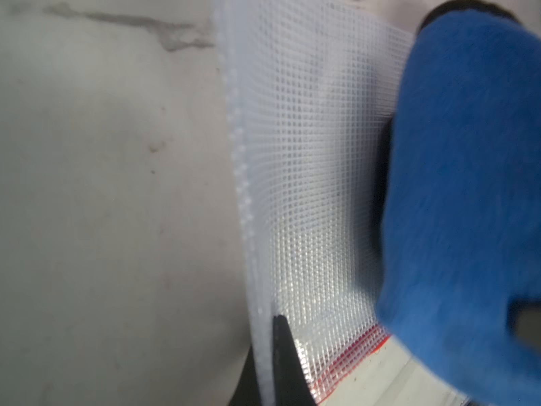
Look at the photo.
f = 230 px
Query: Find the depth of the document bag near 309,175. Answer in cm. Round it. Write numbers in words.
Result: nine centimetres
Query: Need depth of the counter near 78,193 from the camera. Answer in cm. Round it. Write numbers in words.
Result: six centimetres
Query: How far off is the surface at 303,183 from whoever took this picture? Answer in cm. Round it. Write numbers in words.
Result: nine centimetres
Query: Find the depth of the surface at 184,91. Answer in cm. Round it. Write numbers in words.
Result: seven centimetres
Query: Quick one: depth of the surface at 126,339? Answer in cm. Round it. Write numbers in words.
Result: seven centimetres
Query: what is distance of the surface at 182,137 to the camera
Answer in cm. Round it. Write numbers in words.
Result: seven centimetres
